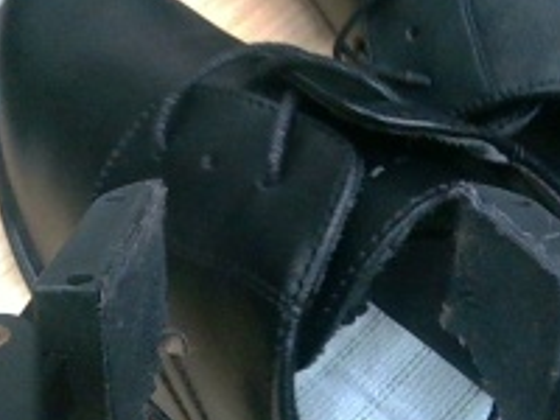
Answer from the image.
How far does the spot at x=74, y=323 lie from the point of view of this shot in centimetres? Tell me briefly.
=> Somewhere near 7cm.
Distance from camera to the spot at x=228, y=295 minus distance to the spot at x=135, y=267: what is it in centimetres? Tell me briefly.
=> 2cm farther.
Find the distance between the spot at x=273, y=253 and the camera. I need it in centimetres. Tell me briefly.
=> About 10cm from the camera.
I'd like the distance from the camera to the spot at x=539, y=138. I need it in centimetres. Tell me briefly.
=> It's about 18cm away.
The spot at x=149, y=113 is how far from the camera in centimetres? Tell me briefly.
=> I'd say 16cm.
Give me the direct distance from the spot at x=228, y=295 to the spot at x=149, y=113. I need it in centimetres. Tell me briefly.
=> Close to 7cm.
What is the depth value of the spot at x=485, y=208 in centimetres? Tell me briefly.
=> Approximately 10cm.
